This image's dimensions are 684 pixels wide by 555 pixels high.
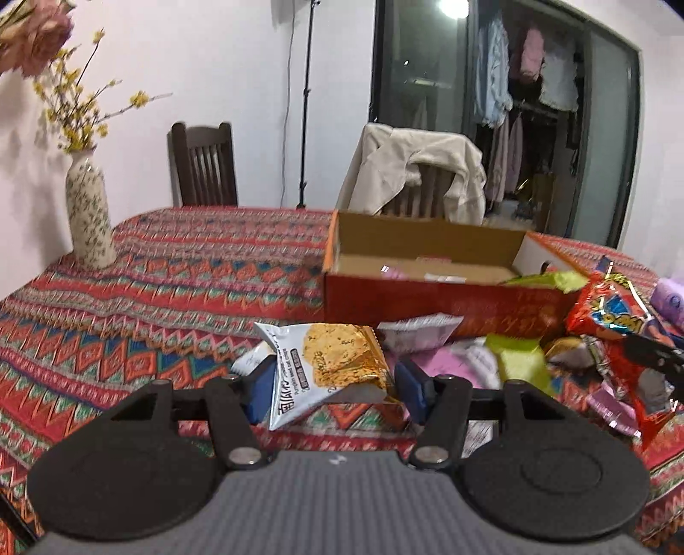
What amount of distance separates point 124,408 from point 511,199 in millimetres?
4082

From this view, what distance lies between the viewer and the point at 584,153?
5.808 feet

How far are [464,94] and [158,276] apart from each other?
2.091m

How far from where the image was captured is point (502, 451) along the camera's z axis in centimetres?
5.5

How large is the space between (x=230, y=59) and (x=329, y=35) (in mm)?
833

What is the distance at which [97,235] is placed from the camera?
0.379 metres

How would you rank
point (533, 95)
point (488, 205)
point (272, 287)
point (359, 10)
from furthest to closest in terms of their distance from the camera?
point (488, 205), point (533, 95), point (359, 10), point (272, 287)

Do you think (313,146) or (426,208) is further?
(313,146)

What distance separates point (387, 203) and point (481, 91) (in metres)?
1.818

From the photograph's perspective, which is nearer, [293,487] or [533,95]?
[293,487]

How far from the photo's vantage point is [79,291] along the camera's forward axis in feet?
1.086

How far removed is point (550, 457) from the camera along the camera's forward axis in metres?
0.049

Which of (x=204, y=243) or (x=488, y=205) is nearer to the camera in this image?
(x=204, y=243)

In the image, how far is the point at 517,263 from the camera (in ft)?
1.580

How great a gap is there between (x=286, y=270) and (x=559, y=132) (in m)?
4.148

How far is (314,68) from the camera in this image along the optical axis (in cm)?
153.1

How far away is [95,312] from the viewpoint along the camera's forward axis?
29.5 cm

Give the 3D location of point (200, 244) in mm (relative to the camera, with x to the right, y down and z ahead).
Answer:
(-236, -67, 503)

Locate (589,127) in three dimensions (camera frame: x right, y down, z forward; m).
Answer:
(1.904, -1.194, 1.647)

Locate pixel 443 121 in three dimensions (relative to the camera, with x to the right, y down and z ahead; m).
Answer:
(0.690, -1.089, 1.857)

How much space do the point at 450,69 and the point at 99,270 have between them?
87.10 inches

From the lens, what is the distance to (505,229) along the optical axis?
0.468 meters

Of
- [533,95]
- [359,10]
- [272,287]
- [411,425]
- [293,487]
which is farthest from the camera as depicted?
[533,95]
